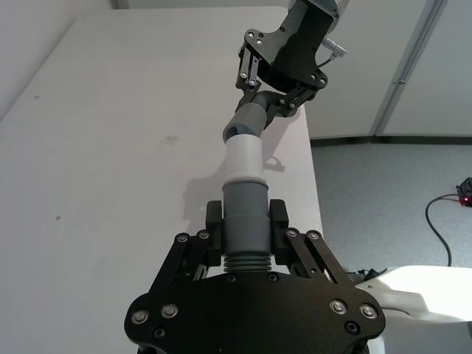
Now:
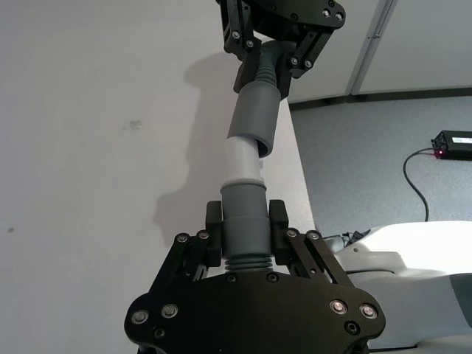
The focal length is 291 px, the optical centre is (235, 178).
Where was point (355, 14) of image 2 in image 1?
[381, 61]
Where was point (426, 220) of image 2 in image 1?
[448, 266]
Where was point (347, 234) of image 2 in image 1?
[363, 272]
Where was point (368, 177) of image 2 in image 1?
[388, 217]
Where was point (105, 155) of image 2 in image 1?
[142, 164]
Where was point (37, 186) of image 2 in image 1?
[84, 183]
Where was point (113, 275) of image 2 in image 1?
[139, 264]
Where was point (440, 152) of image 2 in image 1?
[465, 199]
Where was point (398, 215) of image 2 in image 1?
[418, 259]
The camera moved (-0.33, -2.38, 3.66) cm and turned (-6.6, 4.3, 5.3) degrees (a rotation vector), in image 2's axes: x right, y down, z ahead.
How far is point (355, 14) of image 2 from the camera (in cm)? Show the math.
In image 1: (381, 61)
Lens distortion: small
Without the rotation = (381, 61) rotated by (6.6, -4.3, -5.3) degrees = (349, 12)
Shift in x = 349 - 355 = -6 px, too small to triangulate
Estimated depth ≈ 86.1 cm
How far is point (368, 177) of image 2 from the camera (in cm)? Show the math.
In image 1: (388, 217)
Lens distortion: small
Without the rotation = (388, 217) rotated by (6.6, -4.3, -5.3) degrees = (362, 170)
Shift in y = 170 - 177 = -7 px, too small to triangulate
Estimated depth ≈ 100.5 cm
